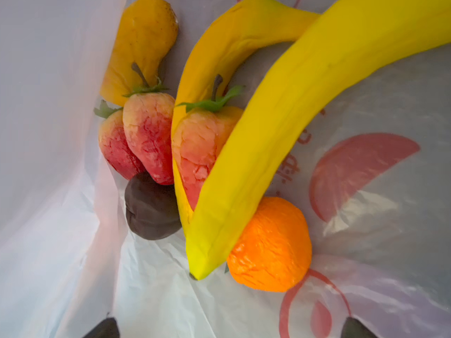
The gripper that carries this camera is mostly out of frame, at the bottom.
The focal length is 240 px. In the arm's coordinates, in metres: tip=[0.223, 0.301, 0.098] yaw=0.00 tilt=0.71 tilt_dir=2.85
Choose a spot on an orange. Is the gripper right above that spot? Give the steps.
Orange: pixel (271, 246)
Going straight down, the gripper lands at: (287, 274)
Error right in the picture: about -0.010 m
Error up in the picture: about 0.015 m
Picture right, in the arm's axes = (cos(yaw), sin(yaw)) = (cos(0.00), sin(0.00)) = (1.000, 0.000)
Picture up, in the arm's axes = (-sin(yaw), cos(yaw)) = (0.000, 1.000)
Move = error right * picture right + error up * picture up = -0.010 * (1.000, 0.000) + 0.015 * (0.000, 1.000) = (-0.010, 0.015) m
Goal = tip + move = (0.223, 0.301) + (-0.010, 0.015) = (0.213, 0.316) m
Distance to move = sqrt((-0.010)^2 + 0.015^2) = 0.018 m
Lined up (within 0.02 m)? 0.018 < 0.02, so yes
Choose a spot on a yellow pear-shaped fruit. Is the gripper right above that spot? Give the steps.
Yellow pear-shaped fruit: pixel (139, 42)
Going straight down, the gripper lands at: (287, 274)
Error right in the picture: about -0.129 m
Error up in the picture: about 0.132 m
Picture right, in the arm's axes = (cos(yaw), sin(yaw)) = (cos(0.00), sin(0.00)) = (1.000, 0.000)
Picture up, in the arm's axes = (-sin(yaw), cos(yaw)) = (0.000, 1.000)
Move = error right * picture right + error up * picture up = -0.129 * (1.000, 0.000) + 0.132 * (0.000, 1.000) = (-0.129, 0.132) m
Goal = tip + move = (0.223, 0.301) + (-0.129, 0.132) = (0.094, 0.433) m
Distance to move = sqrt((-0.129)^2 + 0.132^2) = 0.185 m
Lined up (within 0.02 m)? 0.185 >= 0.02, so no
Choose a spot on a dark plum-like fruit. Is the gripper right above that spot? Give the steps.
Dark plum-like fruit: pixel (151, 209)
Going straight down, the gripper lands at: (287, 274)
Error right in the picture: about -0.118 m
Error up in the picture: about 0.014 m
Picture right, in the arm's axes = (cos(yaw), sin(yaw)) = (cos(0.00), sin(0.00)) = (1.000, 0.000)
Picture up, in the arm's axes = (-sin(yaw), cos(yaw)) = (0.000, 1.000)
Move = error right * picture right + error up * picture up = -0.118 * (1.000, 0.000) + 0.014 * (0.000, 1.000) = (-0.118, 0.014) m
Goal = tip + move = (0.223, 0.301) + (-0.118, 0.014) = (0.105, 0.315) m
Distance to move = sqrt((-0.118)^2 + 0.014^2) = 0.119 m
Lined up (within 0.02 m)? 0.119 >= 0.02, so no
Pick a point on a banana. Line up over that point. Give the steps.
Banana: pixel (289, 122)
Going straight down, the gripper lands at: (287, 274)
Error right in the picture: about -0.002 m
Error up in the picture: about 0.077 m
Picture right, in the arm's axes = (cos(yaw), sin(yaw)) = (cos(0.00), sin(0.00)) = (1.000, 0.000)
Picture up, in the arm's axes = (-sin(yaw), cos(yaw)) = (0.000, 1.000)
Move = error right * picture right + error up * picture up = -0.002 * (1.000, 0.000) + 0.077 * (0.000, 1.000) = (-0.002, 0.077) m
Goal = tip + move = (0.223, 0.301) + (-0.002, 0.077) = (0.221, 0.378) m
Distance to move = sqrt((-0.002)^2 + 0.077^2) = 0.077 m
Lined up before moving (within 0.02 m)? 0.077 >= 0.02, so no
